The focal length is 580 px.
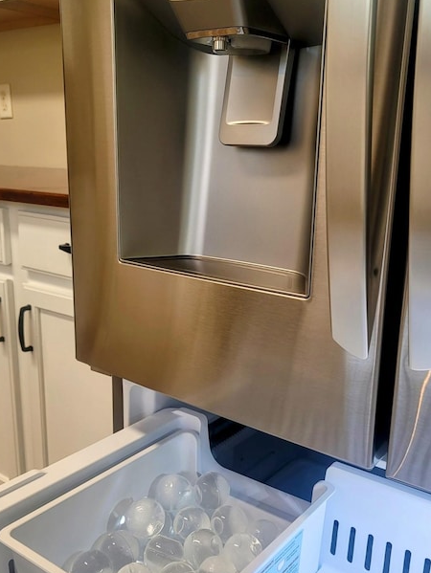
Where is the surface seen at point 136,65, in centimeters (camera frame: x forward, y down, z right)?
(68, -26, -9)

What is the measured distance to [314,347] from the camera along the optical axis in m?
0.55

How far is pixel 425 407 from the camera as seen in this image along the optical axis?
490mm

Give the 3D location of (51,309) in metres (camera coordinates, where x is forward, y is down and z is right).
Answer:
(1.33, 0.05, -0.38)

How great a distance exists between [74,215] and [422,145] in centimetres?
46

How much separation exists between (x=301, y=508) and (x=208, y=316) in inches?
11.1

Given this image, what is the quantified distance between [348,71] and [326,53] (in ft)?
0.11

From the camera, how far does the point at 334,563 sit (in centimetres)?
70

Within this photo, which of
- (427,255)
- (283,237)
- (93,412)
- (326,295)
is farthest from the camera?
(93,412)

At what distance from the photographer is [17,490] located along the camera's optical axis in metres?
0.64

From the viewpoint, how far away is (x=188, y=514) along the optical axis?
0.70m

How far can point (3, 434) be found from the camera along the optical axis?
1546 mm

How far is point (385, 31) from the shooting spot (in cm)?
44

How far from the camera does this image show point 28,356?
1.42 m

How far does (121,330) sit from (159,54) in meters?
0.34

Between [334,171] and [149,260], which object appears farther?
[149,260]

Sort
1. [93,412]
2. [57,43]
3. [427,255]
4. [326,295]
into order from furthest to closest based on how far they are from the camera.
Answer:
[57,43]
[93,412]
[326,295]
[427,255]

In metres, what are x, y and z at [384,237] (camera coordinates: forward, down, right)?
(0.47, -0.04, 0.14)

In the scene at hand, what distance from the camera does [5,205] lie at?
1372mm

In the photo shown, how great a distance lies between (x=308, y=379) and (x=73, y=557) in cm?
34

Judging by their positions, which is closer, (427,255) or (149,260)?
(427,255)

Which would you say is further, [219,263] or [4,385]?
[4,385]

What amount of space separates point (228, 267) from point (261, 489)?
11.6 inches
